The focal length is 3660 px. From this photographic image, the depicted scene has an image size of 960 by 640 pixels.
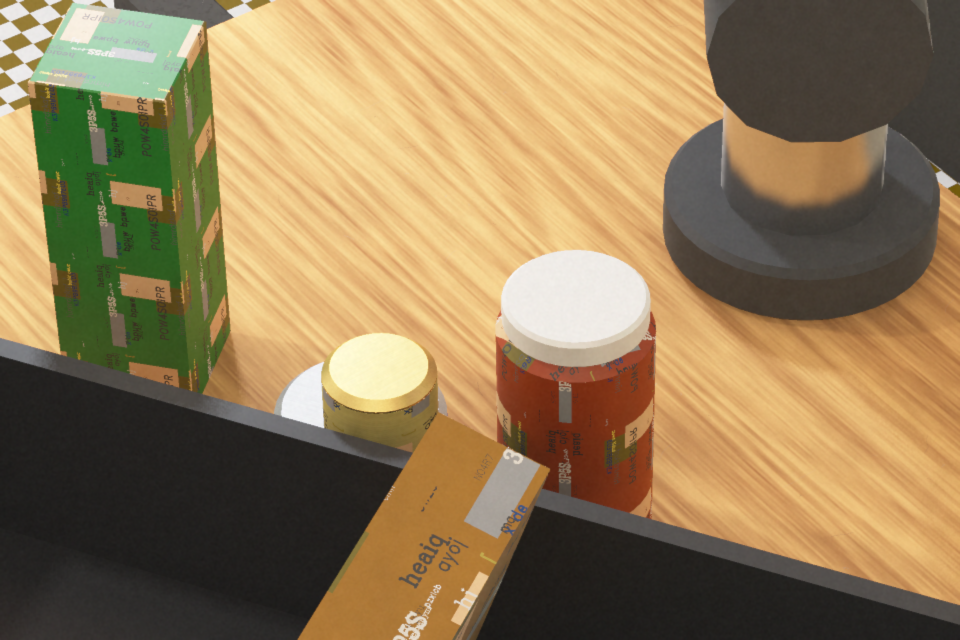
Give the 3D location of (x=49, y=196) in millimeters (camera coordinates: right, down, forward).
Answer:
(-207, -59, 1762)

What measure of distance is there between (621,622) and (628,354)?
12.2cm

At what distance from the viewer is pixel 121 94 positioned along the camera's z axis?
170.9cm

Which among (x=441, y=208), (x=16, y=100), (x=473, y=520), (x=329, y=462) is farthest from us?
(x=16, y=100)

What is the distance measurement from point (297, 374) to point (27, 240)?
0.599 feet

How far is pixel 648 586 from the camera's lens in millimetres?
1618

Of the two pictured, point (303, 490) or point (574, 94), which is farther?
point (574, 94)

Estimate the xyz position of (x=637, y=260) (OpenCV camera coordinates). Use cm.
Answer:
(8.3, -3.1, 192.1)

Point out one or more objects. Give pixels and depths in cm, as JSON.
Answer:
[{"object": "box", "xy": [132, 193], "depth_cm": 174.8}]

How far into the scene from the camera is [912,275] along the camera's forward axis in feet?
6.207

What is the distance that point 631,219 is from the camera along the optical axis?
1.947m

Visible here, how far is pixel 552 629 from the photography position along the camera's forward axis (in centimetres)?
166.1

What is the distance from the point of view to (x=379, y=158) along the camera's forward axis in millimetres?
1988

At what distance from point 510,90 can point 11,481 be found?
0.424 m

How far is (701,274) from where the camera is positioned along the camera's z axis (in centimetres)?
189.0

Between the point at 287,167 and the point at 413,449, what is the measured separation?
354 millimetres

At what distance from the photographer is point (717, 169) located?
192.2 cm

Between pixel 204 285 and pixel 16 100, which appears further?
pixel 16 100
